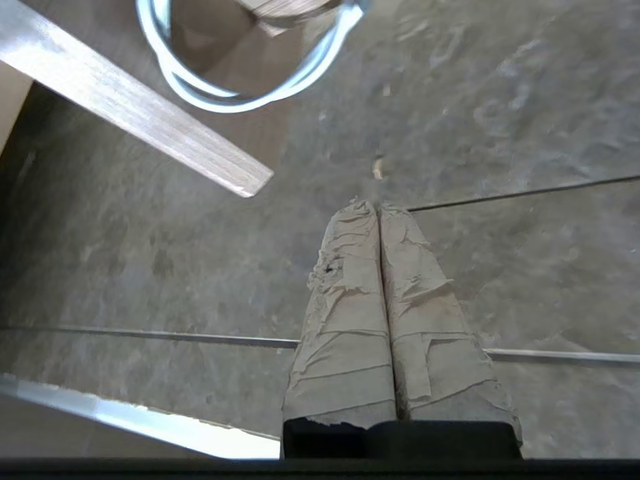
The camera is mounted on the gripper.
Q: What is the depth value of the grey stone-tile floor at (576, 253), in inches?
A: 8.0 in
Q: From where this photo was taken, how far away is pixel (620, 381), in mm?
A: 176 mm
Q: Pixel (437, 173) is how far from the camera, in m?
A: 0.268 m
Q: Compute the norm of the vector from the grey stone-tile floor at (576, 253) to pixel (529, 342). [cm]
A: 4.9 cm
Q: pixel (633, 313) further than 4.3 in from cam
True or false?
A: true
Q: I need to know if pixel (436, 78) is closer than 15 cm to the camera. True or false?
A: false
